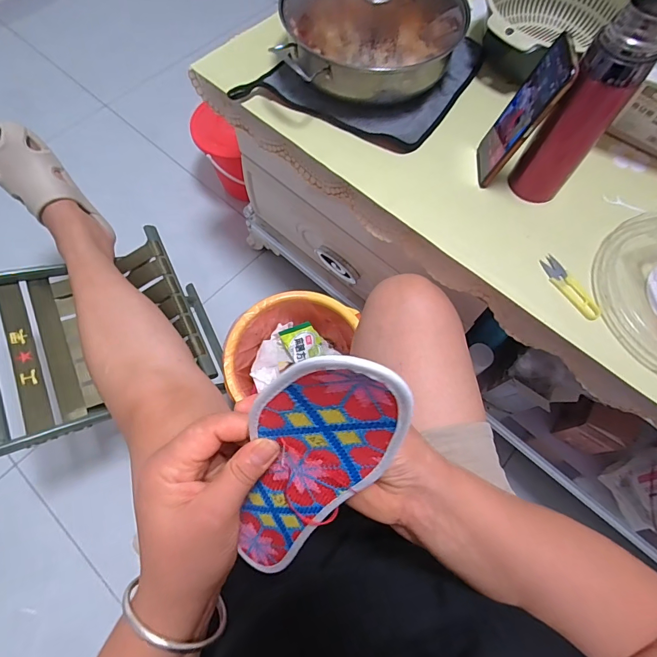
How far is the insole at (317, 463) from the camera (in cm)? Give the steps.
Edge pixels: (237, 551), (408, 388)
Real size across the view ~ 15.2 cm
Apparent size = sqrt((408 - 237)**2 + (551 - 388)**2) = 236 px
Focal length ~ 390 px
Distance from the camera = focal length * real size / apparent size = 390 * 15.2 / 236 = 25.1 cm
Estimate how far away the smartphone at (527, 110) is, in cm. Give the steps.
Edge pixels: (574, 48), (478, 177)
Real size across the view ~ 19.8 cm
Apparent size = sqrt((574 - 478)**2 + (177 - 48)**2) = 161 px
Distance from the camera = focal length * real size / apparent size = 390 * 19.8 / 161 = 48.0 cm
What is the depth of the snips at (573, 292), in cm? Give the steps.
Edge pixels: (543, 259), (597, 318)
Real size across the view ~ 9.8 cm
Apparent size = sqrt((597 - 543)**2 + (318 - 259)**2) = 80 px
Distance from the camera = focal length * real size / apparent size = 390 * 9.8 / 80 = 47.8 cm
